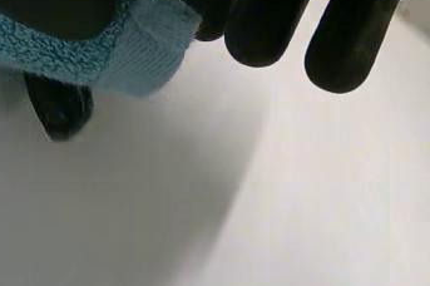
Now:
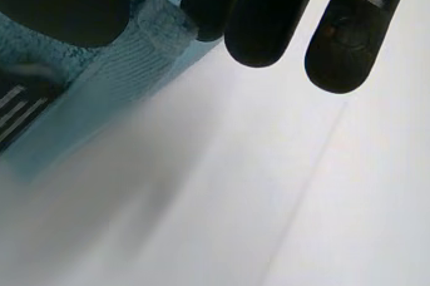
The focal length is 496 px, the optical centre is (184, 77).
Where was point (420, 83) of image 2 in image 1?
out of view
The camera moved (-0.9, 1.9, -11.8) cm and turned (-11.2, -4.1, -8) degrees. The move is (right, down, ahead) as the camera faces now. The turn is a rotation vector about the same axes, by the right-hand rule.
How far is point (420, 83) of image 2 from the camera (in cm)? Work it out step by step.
In image 1: out of view, so can't triangulate
Depth by eye: about 48.2 cm
